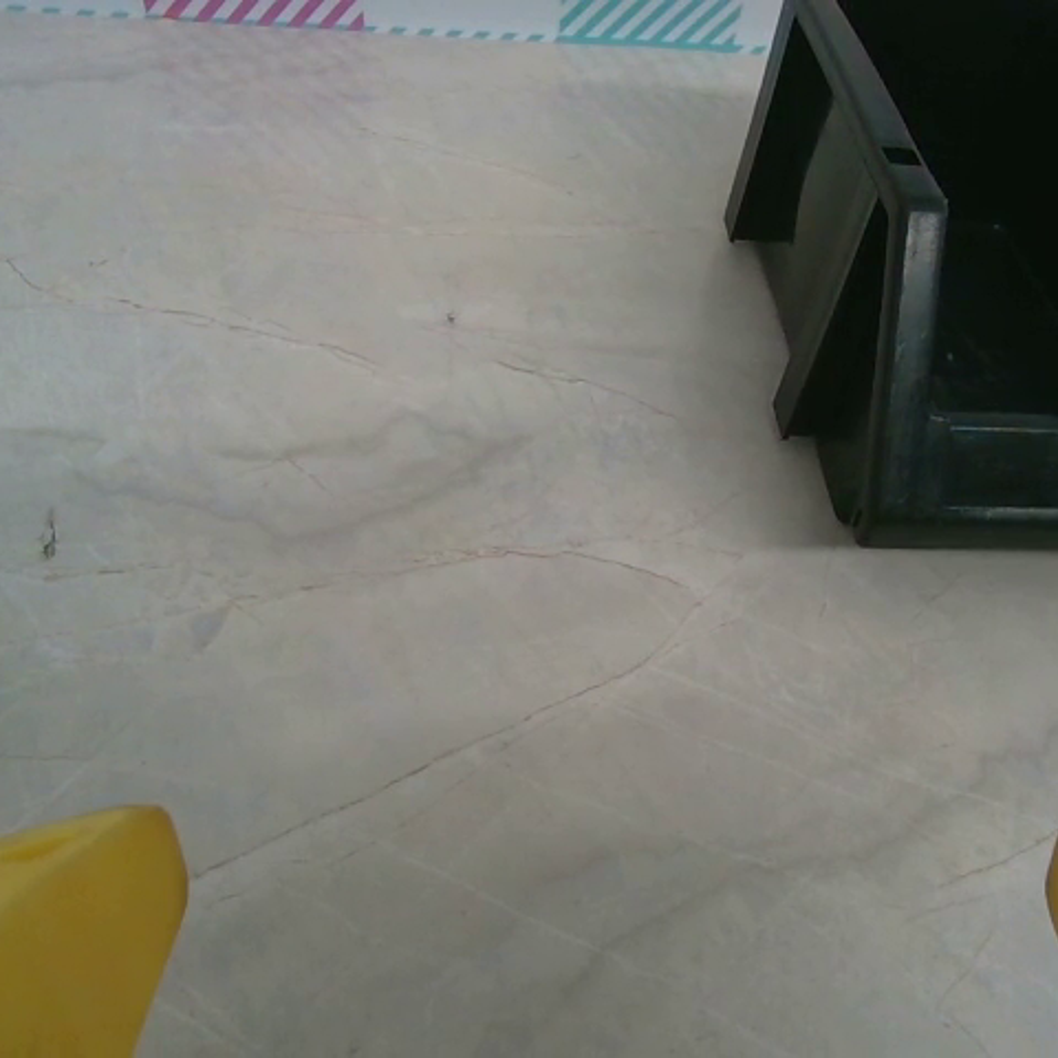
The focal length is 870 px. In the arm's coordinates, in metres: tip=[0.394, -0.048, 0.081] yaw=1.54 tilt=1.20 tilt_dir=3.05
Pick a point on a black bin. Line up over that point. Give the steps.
Black bin: at (1041, 236)
Where the gripper would land: (559, 1008)
Offset right in the picture ≈ 0.156 m
Offset up in the picture ≈ 0.235 m
Picture right, in the arm's axes = (cos(yaw), sin(yaw)) = (cos(1.54), sin(1.54)) = (0.031, 1.000)
Picture up, in the arm's axes = (-sin(yaw), cos(yaw)) = (-1.000, 0.031)
Move = offset right * picture right + offset up * picture up = 0.156 * (0.031, 1.000) + 0.235 * (-1.000, 0.031) = (-0.230, 0.163) m
Target = tip + move = (0.394, -0.048) + (-0.230, 0.163) = (0.164, 0.115) m
Length of the move = sqrt((-0.230)^2 + 0.163^2) = 0.282 m
Already lined up (within 0.02 m)? 0.282 >= 0.02, so no
